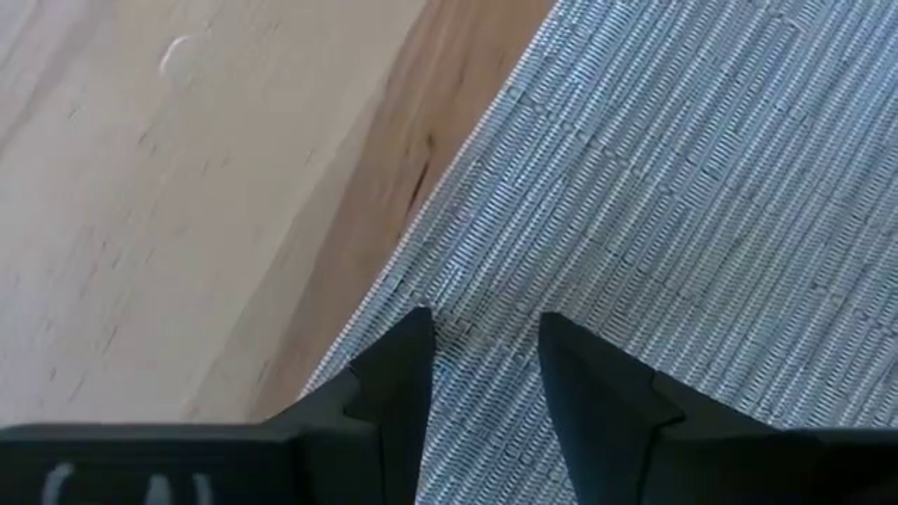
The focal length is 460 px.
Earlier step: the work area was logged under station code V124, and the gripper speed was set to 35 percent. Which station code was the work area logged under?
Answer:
The work area was logged under station code V124.
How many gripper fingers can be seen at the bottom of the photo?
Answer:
There are two gripper fingers.
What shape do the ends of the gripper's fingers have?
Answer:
The fingers taper to narrow, angular tips.
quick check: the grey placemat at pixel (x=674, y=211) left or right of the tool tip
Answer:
right
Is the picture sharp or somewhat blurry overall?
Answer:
Somewhat blurry
